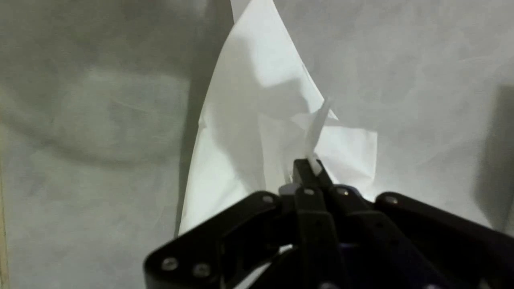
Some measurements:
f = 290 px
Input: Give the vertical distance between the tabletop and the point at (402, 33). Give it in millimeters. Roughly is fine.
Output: 0 millimetres
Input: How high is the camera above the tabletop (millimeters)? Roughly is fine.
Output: 304 millimetres
